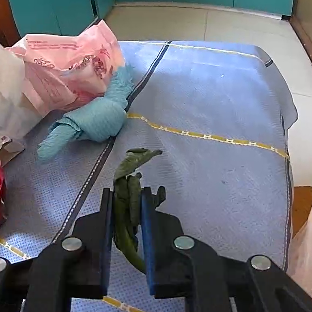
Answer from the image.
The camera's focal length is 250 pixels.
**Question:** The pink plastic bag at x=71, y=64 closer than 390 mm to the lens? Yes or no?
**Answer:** Yes.

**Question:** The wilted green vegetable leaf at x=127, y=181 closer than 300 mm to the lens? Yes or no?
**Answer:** Yes.

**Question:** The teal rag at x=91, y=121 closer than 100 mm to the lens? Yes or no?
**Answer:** No.

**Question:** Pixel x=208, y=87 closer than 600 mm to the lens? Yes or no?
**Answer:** Yes.

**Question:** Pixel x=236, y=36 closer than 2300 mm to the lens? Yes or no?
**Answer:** Yes.

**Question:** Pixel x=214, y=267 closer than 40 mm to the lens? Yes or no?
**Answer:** No.

